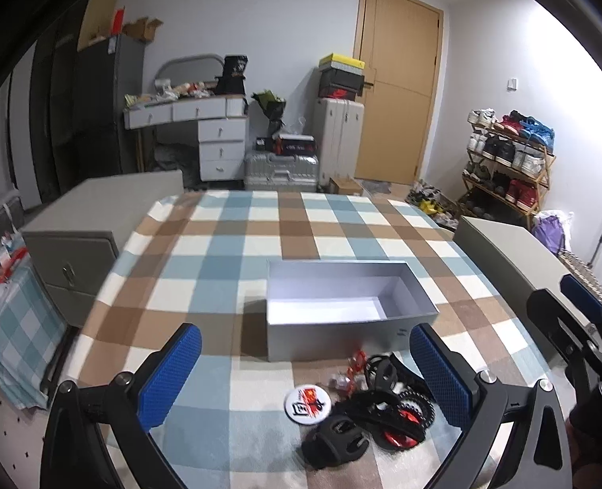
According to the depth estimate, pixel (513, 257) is 38.7 cm from the camera.
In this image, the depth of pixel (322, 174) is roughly 173.8 cm.
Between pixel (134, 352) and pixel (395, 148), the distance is 253.6 cm.
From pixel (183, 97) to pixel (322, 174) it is 120.3 cm.
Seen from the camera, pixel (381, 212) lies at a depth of 60.2 cm.
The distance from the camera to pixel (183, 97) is 139.7 cm.
